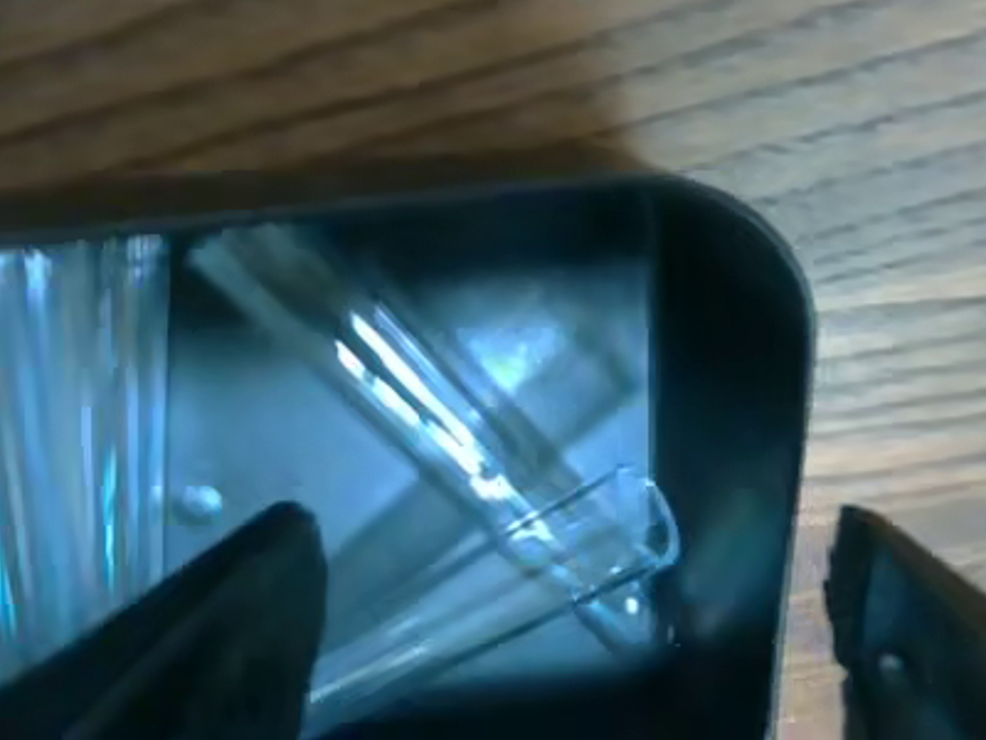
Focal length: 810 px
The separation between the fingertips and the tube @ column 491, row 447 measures 1.7 inches.
